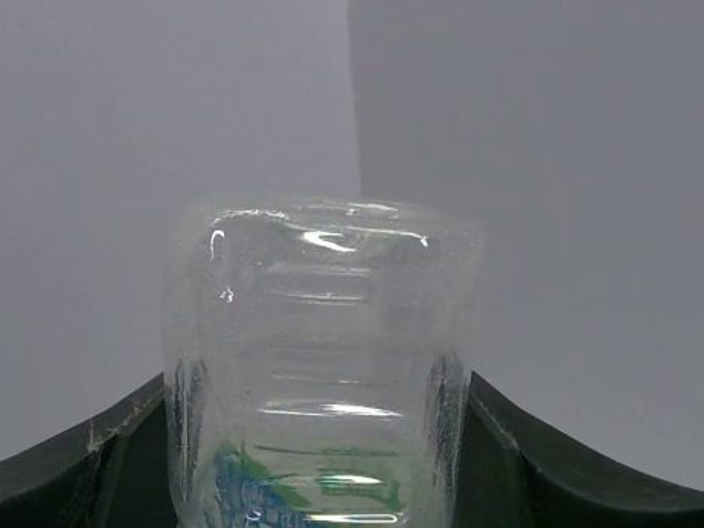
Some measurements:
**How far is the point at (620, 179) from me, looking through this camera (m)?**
In camera coordinates, the point at (620, 179) has a depth of 0.432 m.

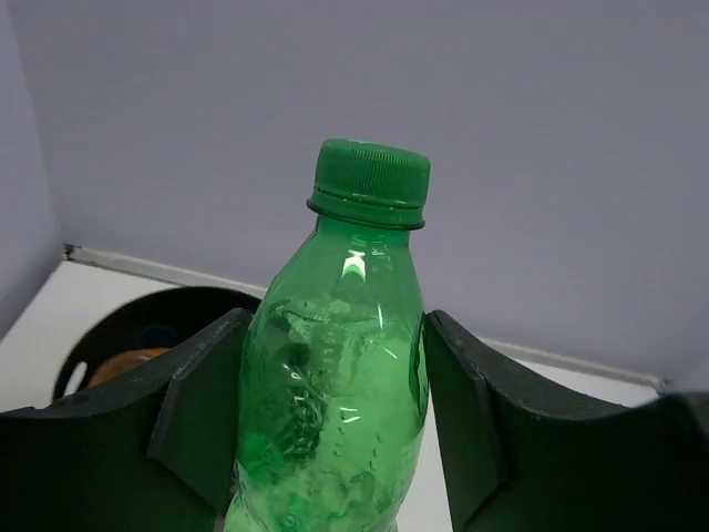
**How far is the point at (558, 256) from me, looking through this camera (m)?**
In camera coordinates, the point at (558, 256) has a depth of 0.666 m.

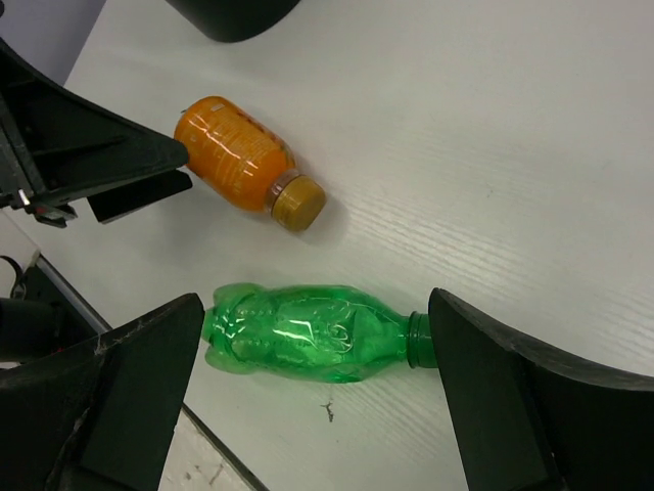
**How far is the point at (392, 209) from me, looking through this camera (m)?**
In camera coordinates, the point at (392, 209) has a depth of 0.286 m.

